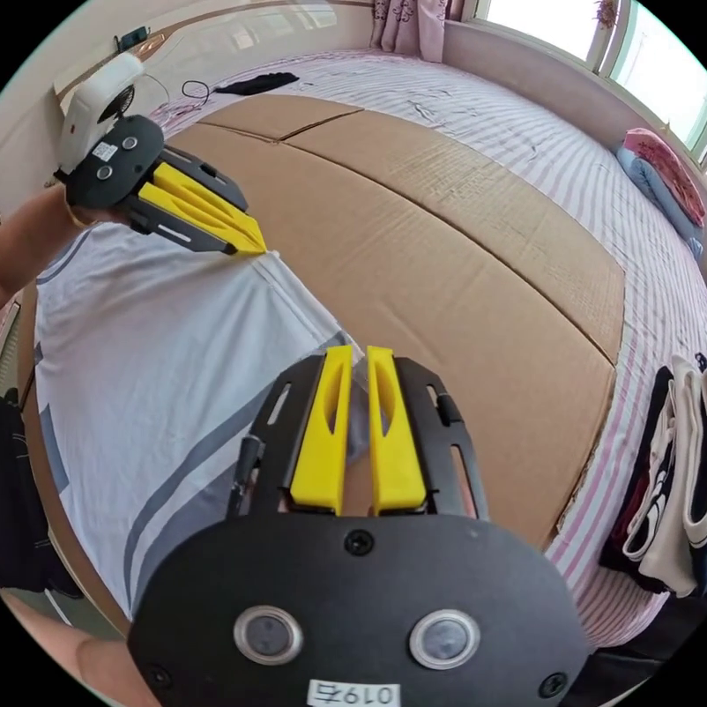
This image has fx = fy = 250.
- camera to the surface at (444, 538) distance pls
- Approx. 0.045 meters
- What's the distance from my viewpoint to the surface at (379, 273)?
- Approx. 0.300 meters
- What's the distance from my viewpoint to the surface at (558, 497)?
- Approx. 0.207 meters
